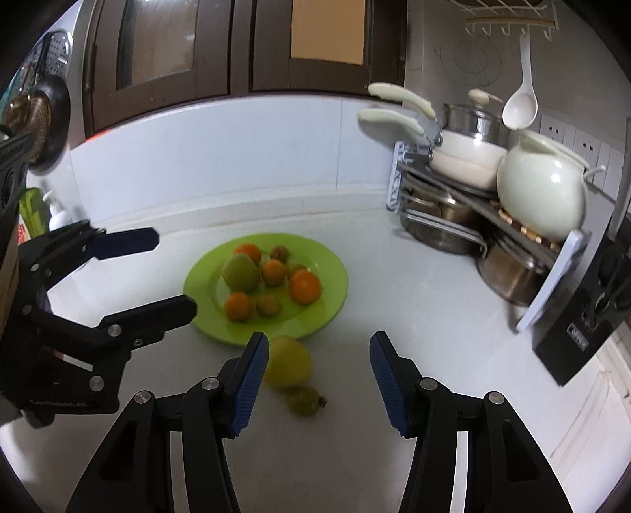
Prompt: Figure out the depth difference between the pot rack seen at (460, 197) and the closer plate seen at (331, 304)
Use inches. Number only.
Response: 1.7

Prompt: Figure out the depth difference between the point at (410, 235) and the closer point at (211, 160)
Use inches. Number only.
Response: 2.7

Prompt: Figure out the depth difference between the point at (348, 269) and the closer point at (281, 341)
Use inches. Number only.
Response: 6.3

Prompt: Figure out the depth difference between the point at (265, 79) and the closer point at (264, 411)
Use inches. Number only.
Response: 7.1

Prompt: Please give distance of the pot rack seen at (460, 197) from the plate seen at (331, 304). Use inches. Number only.
Response: 10.4

